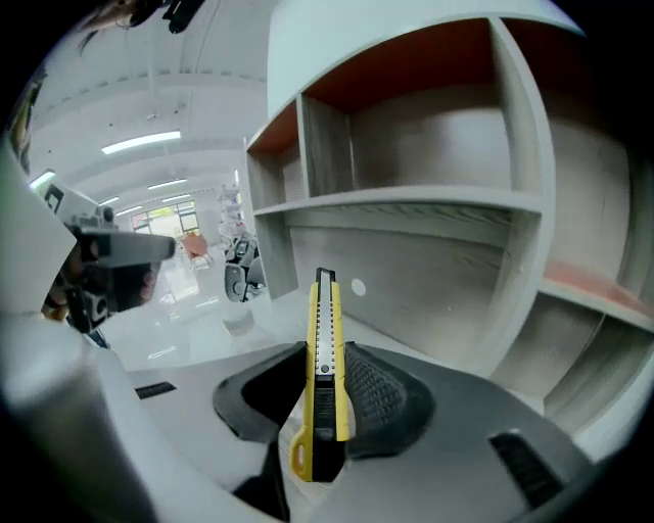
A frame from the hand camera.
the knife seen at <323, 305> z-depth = 12.4 cm
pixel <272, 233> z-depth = 53.4 cm
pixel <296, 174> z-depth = 45.5 cm
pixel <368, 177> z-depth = 29.5 cm
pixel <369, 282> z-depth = 38.5 cm
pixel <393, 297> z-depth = 34.2 cm
